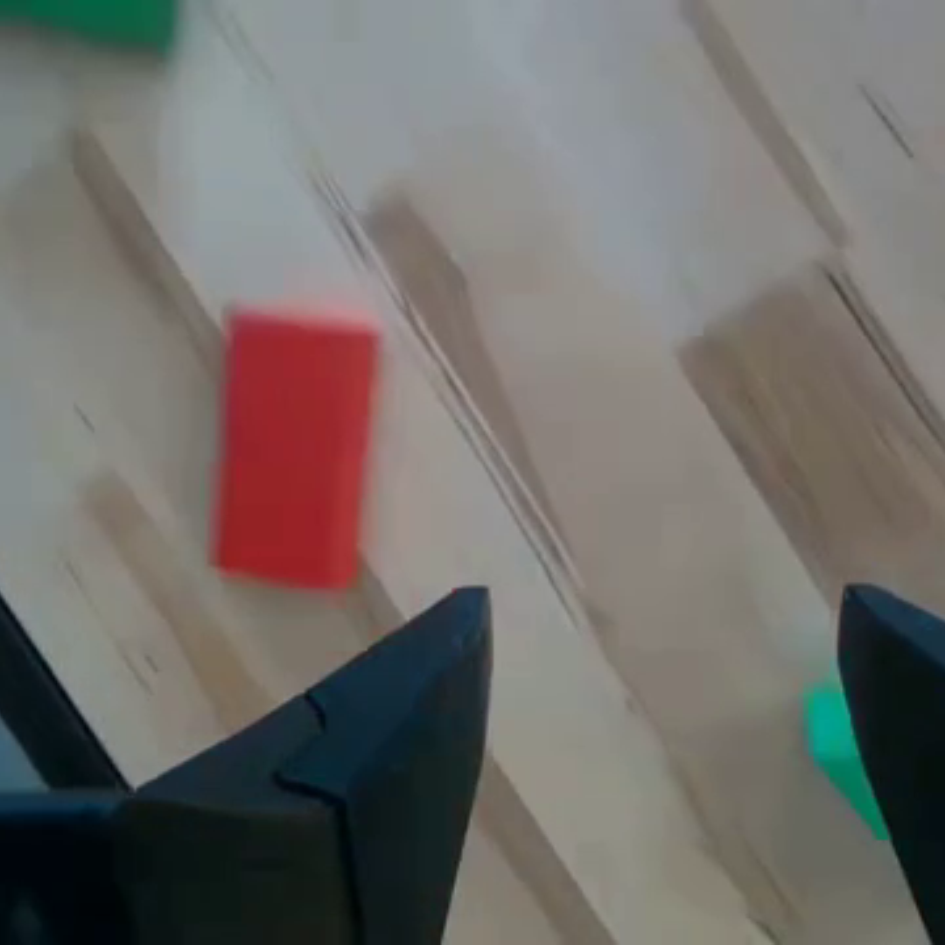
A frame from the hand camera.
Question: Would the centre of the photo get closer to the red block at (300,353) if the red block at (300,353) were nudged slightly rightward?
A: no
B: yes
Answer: B: yes

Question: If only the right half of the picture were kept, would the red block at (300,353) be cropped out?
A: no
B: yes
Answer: B: yes

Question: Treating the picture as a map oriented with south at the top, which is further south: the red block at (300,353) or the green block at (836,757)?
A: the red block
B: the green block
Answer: A: the red block

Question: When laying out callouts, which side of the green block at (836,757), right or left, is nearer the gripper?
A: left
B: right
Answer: A: left

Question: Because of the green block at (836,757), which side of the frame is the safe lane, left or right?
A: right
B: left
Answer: B: left

